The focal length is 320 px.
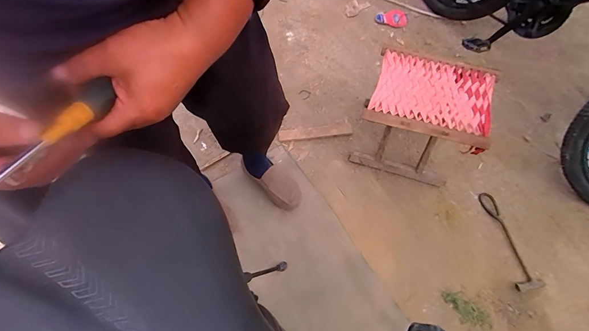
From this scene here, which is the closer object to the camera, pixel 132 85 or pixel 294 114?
pixel 132 85

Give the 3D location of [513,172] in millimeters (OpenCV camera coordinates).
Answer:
(690, 23, 1008)

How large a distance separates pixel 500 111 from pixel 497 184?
29.2 cm

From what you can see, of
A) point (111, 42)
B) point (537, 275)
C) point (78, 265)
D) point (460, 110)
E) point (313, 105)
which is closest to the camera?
point (78, 265)

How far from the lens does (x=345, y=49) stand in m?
1.272

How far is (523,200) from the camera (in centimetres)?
98.6

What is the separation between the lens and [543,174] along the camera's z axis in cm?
99.2

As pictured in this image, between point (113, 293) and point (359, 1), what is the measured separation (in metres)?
1.452

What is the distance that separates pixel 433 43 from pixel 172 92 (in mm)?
1252

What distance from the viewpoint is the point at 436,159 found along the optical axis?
104.5 cm

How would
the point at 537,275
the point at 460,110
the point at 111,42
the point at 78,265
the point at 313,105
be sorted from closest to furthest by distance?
the point at 78,265 < the point at 111,42 < the point at 460,110 < the point at 537,275 < the point at 313,105

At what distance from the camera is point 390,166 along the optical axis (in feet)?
3.464

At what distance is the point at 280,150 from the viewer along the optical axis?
1104 mm

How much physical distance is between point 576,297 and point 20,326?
1.197m

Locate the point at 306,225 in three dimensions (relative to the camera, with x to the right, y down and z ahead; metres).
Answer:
(0.037, 0.188, 0.998)

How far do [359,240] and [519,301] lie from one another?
1.537 feet

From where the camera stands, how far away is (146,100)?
274 millimetres

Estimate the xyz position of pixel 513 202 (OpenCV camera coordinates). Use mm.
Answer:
(672, 115, 983)

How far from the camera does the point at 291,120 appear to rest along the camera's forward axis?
1131mm

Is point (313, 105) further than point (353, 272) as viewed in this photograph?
Yes

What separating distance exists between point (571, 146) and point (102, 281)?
1.170 m

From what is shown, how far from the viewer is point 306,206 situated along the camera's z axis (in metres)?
1.021

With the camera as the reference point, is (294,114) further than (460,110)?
Yes
